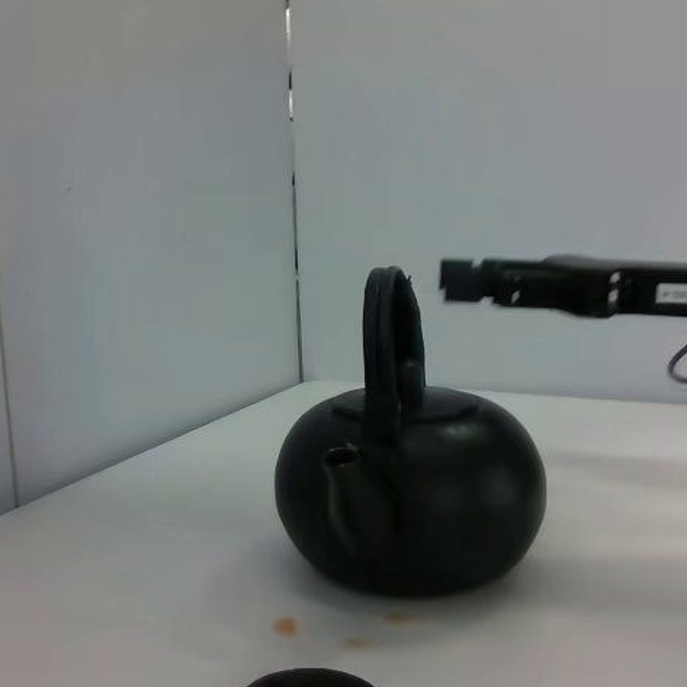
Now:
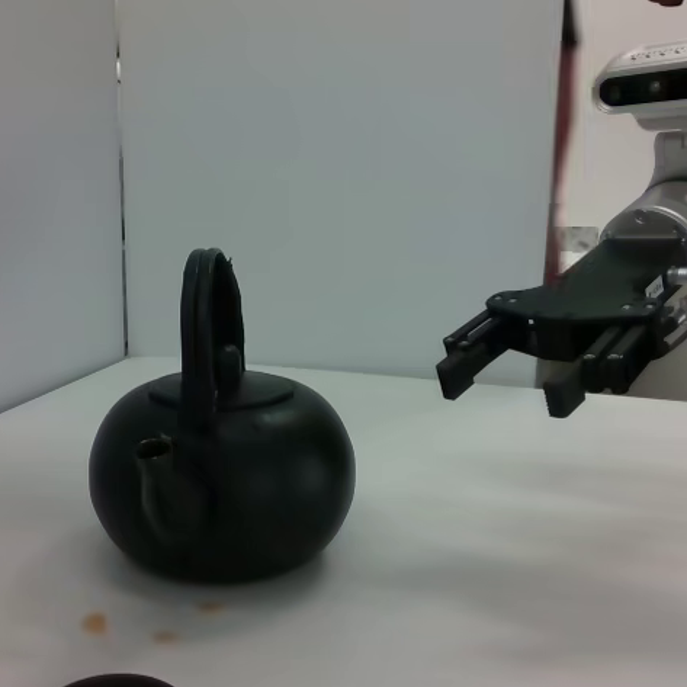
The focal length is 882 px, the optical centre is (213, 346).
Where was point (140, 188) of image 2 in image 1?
[313, 215]
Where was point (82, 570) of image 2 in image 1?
[270, 578]
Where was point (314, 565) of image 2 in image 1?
[505, 582]
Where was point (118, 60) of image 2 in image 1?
[290, 92]
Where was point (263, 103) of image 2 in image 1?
[437, 125]
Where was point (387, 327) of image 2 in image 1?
[575, 346]
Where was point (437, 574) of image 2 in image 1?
[639, 594]
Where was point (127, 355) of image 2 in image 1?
[302, 379]
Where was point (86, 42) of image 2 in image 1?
[261, 79]
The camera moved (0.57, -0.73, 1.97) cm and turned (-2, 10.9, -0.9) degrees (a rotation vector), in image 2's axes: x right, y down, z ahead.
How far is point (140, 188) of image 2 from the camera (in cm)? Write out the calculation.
Same point in image 1: (313, 215)
Lens distortion: small
Without the rotation = (313, 215) rotated by (2, -10.9, 0.9) degrees = (147, 184)
Parallax in x = 147 - 140 = 7 px, too small to triangulate
Estimated depth ≈ 87.8 cm
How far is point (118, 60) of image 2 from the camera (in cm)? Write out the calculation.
Same point in image 1: (290, 92)
Lens distortion: small
Without the rotation = (290, 92) rotated by (2, -10.9, 0.9) degrees = (126, 58)
Parallax in x = 126 - 118 = 8 px, too small to triangulate
Estimated depth ≈ 85.6 cm
